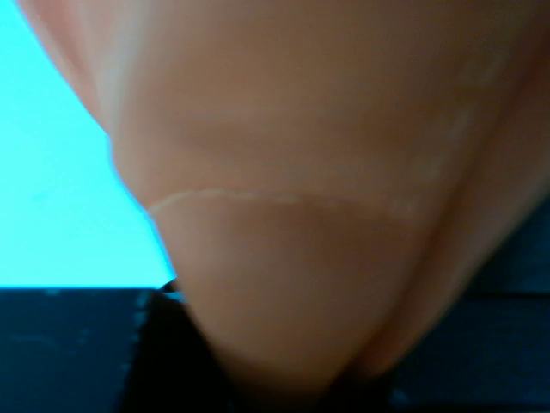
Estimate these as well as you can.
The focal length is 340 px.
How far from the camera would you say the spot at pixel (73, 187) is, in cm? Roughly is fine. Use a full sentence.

Along the camera's viewing axis, the spot at pixel (73, 187) is 23 cm out.

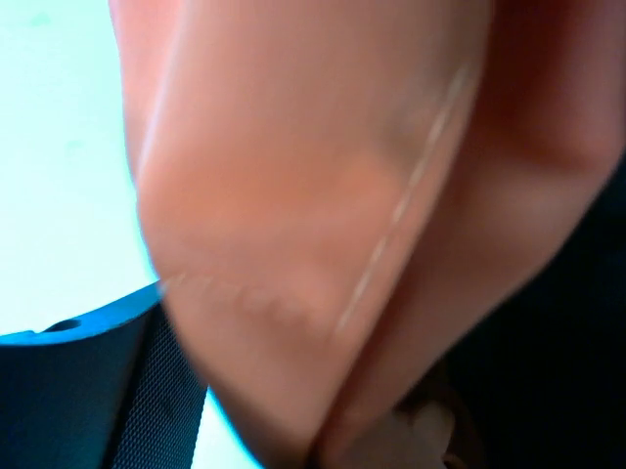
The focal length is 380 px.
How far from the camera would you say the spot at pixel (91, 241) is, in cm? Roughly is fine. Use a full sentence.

Along the camera's viewing axis, the spot at pixel (91, 241) is 30 cm out.

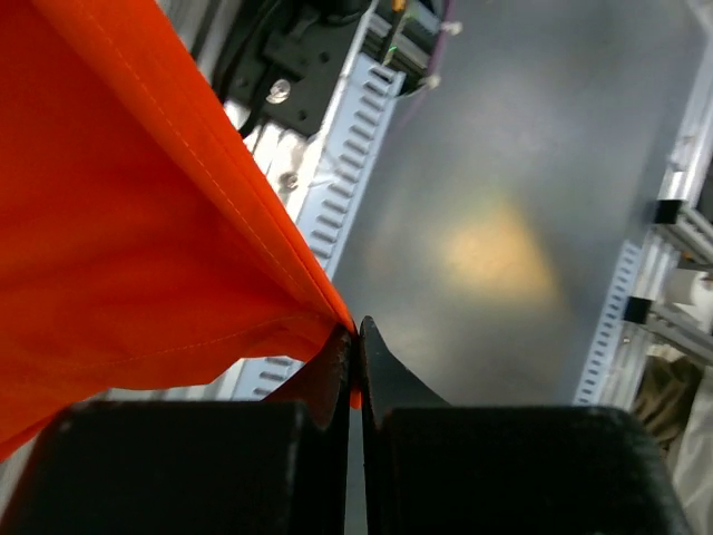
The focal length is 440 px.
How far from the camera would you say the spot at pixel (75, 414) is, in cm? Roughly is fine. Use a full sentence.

Along the camera's viewing axis, the spot at pixel (75, 414) is 3 cm out.

